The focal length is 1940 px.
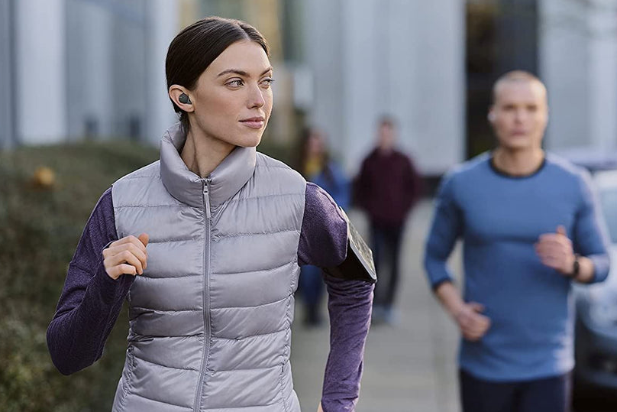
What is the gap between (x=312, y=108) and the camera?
48.0 meters

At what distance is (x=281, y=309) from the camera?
171 inches

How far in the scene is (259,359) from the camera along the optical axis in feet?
14.0

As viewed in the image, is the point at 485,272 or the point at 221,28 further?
the point at 485,272

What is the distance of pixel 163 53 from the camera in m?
32.1

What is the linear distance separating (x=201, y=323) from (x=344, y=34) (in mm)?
42873

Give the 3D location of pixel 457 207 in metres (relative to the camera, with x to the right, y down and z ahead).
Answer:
(0.58, 0.01, 7.66)

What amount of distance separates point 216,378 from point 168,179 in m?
0.45

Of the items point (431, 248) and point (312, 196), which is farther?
point (431, 248)

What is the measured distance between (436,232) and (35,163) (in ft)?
14.4

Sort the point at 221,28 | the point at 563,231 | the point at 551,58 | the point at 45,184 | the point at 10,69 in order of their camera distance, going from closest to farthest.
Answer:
1. the point at 221,28
2. the point at 563,231
3. the point at 45,184
4. the point at 10,69
5. the point at 551,58

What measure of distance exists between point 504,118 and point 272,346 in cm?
330

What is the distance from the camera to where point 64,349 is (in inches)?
166

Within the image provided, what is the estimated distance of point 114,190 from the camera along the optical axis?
434cm

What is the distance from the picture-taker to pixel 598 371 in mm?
12117

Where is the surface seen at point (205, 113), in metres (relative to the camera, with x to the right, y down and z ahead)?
(-0.23, -0.20, 4.29)

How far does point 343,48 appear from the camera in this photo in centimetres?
4701

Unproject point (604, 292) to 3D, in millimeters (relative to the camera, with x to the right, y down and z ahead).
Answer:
(1864, 544, 12247)

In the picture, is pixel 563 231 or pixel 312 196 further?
pixel 563 231

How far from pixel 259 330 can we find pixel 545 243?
2.94 meters

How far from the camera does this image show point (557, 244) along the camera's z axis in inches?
275

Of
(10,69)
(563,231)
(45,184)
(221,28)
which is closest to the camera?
(221,28)

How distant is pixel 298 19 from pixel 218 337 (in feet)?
148
